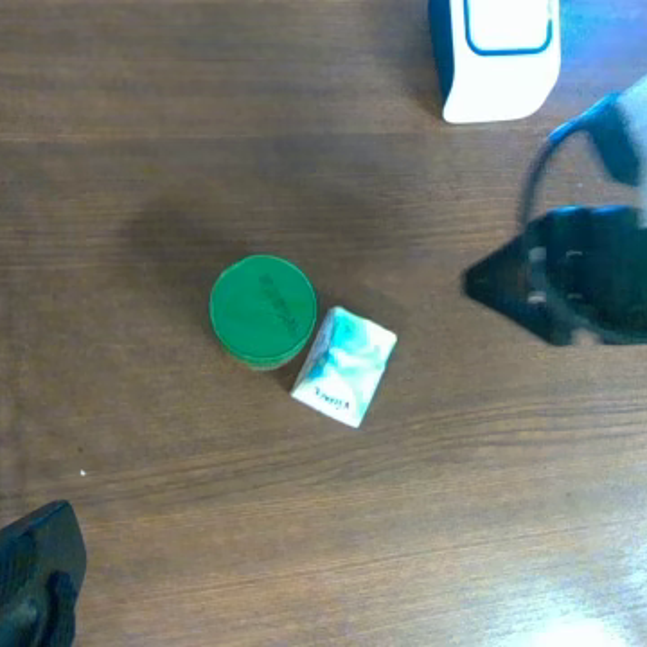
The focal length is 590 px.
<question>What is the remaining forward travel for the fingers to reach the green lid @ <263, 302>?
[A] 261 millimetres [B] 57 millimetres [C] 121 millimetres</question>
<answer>[A]</answer>
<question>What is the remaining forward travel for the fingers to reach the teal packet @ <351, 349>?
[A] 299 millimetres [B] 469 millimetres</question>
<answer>[A]</answer>
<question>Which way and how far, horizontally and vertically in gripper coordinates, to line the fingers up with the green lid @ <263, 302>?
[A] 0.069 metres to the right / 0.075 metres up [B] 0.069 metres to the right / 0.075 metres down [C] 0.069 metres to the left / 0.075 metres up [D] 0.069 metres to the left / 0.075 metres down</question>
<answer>[D]</answer>
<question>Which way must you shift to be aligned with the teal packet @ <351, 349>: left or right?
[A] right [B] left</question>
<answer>[B]</answer>
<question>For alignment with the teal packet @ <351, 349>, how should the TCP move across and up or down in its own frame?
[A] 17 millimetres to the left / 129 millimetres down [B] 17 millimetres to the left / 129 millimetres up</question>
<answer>[A]</answer>
